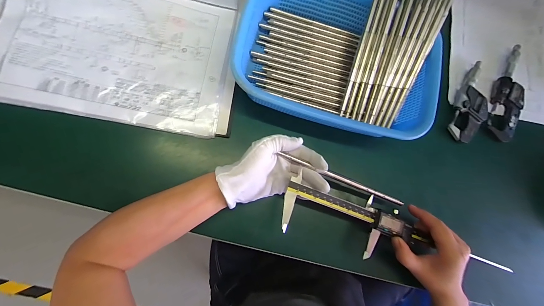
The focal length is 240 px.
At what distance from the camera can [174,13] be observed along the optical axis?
1.198 ft

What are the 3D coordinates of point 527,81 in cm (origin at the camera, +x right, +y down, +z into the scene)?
(47.5, -13.3, 44.5)

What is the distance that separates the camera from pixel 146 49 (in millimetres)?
351

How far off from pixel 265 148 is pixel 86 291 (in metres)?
0.236

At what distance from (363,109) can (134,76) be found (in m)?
0.340

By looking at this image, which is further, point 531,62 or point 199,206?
point 531,62

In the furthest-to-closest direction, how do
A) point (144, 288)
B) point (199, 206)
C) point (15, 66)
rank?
point (144, 288) → point (15, 66) → point (199, 206)

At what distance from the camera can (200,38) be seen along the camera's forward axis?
0.366m

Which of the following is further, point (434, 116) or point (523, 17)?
point (523, 17)

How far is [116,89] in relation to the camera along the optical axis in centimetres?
33.5

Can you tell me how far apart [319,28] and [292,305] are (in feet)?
1.468

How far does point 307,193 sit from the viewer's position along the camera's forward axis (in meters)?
0.312

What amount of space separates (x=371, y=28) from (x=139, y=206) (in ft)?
1.298

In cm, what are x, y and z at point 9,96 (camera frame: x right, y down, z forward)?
(-34.2, -7.3, 31.1)

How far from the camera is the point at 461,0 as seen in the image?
467 millimetres

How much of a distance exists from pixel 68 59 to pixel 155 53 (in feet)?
0.374

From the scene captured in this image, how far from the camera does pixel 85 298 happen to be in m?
0.240

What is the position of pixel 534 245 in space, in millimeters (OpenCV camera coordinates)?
(459, 162, 418)

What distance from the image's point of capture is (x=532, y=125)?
1.416 ft

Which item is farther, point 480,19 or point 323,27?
point 480,19

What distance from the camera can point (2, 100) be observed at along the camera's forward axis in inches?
12.32

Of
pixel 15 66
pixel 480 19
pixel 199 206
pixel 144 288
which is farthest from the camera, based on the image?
pixel 144 288

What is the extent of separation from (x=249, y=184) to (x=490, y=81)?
494 mm
